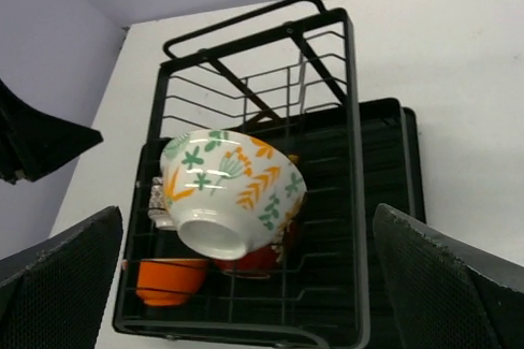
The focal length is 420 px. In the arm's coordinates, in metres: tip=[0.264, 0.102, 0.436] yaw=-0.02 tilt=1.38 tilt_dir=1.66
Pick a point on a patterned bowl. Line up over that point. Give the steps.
Patterned bowl: pixel (233, 190)
Where the gripper would land: (436, 313)
Offset right in the picture: about -0.071 m
Offset up in the picture: about 0.055 m
Picture right, in the arm's axes = (cos(yaw), sin(yaw)) = (cos(-0.02), sin(-0.02)) = (1.000, -0.020)
Picture up, in the arm's axes = (-sin(yaw), cos(yaw)) = (0.020, 1.000)
Move = offset right * picture right + offset up * picture up = -0.071 * (1.000, -0.020) + 0.055 * (0.020, 1.000) = (-0.070, 0.056) m
Target = tip + move = (0.264, 0.102) + (-0.070, 0.056) = (0.194, 0.158) m
Length of the move = sqrt((-0.070)^2 + 0.056^2) = 0.090 m
Lined up before the move (within 0.02 m)? 0.090 >= 0.02, so no
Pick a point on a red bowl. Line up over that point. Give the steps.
Red bowl: pixel (257, 265)
Where the gripper would land: (436, 313)
Offset right in the picture: about -0.165 m
Offset up in the picture: about 0.050 m
Picture right, in the arm's axes = (cos(yaw), sin(yaw)) = (cos(-0.02), sin(-0.02)) = (1.000, -0.020)
Picture up, in the arm's axes = (-sin(yaw), cos(yaw)) = (0.020, 1.000)
Move = offset right * picture right + offset up * picture up = -0.165 * (1.000, -0.020) + 0.050 * (0.020, 1.000) = (-0.164, 0.053) m
Target = tip + move = (0.264, 0.102) + (-0.164, 0.053) = (0.100, 0.155) m
Length of the move = sqrt((-0.164)^2 + 0.053^2) = 0.172 m
Lined up before the move (within 0.02 m)? 0.172 >= 0.02, so no
